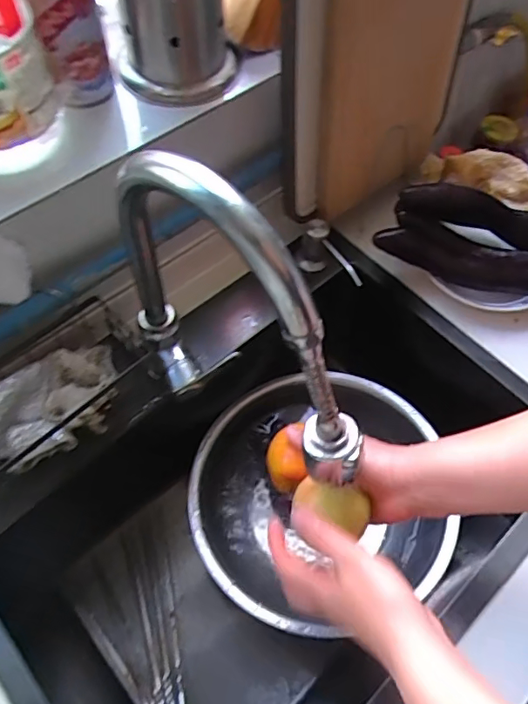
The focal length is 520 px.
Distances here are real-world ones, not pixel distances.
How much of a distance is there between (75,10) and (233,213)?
0.870 feet

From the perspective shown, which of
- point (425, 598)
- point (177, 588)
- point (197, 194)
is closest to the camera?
point (197, 194)

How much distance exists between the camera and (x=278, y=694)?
1.943 feet

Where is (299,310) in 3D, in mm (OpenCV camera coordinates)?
(20, -24, 295)

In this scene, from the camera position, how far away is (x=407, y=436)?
2.225 feet

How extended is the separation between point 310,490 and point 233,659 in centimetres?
29.7

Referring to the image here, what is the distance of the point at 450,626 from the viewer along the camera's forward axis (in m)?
0.47

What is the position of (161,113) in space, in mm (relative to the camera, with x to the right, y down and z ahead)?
(-97, -226, 489)

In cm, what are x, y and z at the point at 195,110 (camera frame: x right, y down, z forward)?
(-6.4, -22.5, 48.0)

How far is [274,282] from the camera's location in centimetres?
28.6

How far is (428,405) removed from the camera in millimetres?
768

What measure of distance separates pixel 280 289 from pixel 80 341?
30.8cm

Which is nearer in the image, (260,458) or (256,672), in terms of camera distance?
(256,672)

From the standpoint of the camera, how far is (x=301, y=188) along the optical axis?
60.0 centimetres

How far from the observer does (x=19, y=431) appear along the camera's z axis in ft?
1.50

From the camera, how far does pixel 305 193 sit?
607 millimetres

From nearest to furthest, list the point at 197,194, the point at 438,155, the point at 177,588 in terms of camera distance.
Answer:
1. the point at 197,194
2. the point at 177,588
3. the point at 438,155

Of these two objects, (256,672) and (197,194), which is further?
(256,672)

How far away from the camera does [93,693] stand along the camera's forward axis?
56.2 centimetres

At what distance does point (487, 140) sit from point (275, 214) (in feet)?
1.45

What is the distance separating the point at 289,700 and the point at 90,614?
0.828ft

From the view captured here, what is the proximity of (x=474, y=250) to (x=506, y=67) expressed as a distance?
398 millimetres
